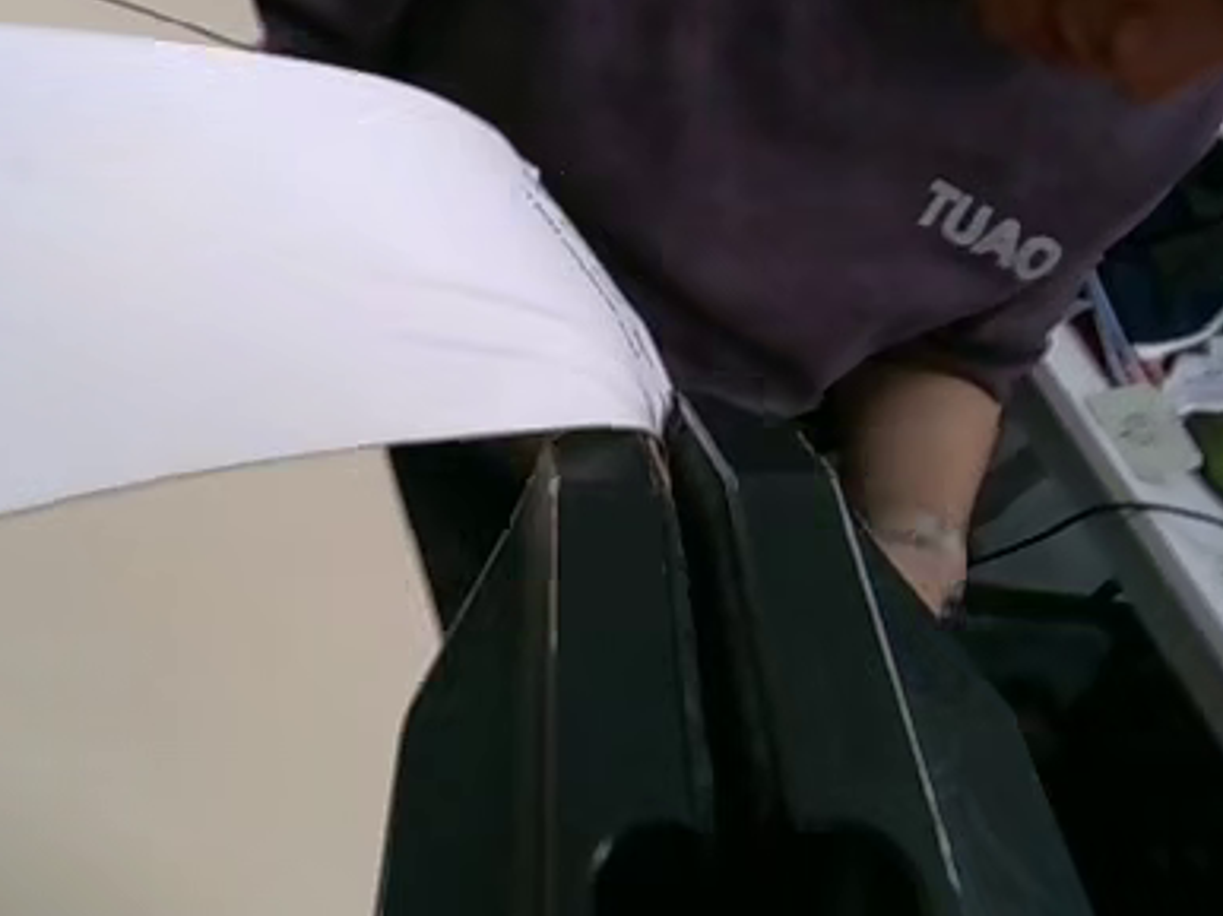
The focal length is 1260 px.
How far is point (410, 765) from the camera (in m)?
0.06
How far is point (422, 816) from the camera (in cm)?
6.1
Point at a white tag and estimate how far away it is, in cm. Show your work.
Position in the image: (1135, 416)
Edge pixels: (1117, 390), (1181, 477)
Apparent span = sqrt((1181 - 1117)^2 + (477 - 390)^2) = 108 px
Actual span ≈ 9.1 cm
Depth = focal length * actual span / apparent span = 1260 * 9.1 / 108 = 106.2 cm
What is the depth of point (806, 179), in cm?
56.5
